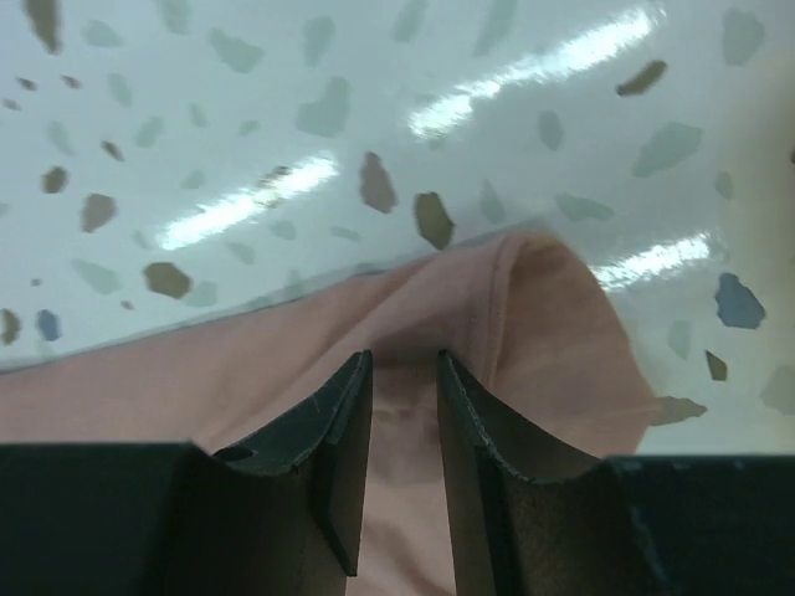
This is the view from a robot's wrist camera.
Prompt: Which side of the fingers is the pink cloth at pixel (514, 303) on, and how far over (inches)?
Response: right: 1.5 inches

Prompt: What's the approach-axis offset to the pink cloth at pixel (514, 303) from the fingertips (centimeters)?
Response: roughly 2.3 centimeters

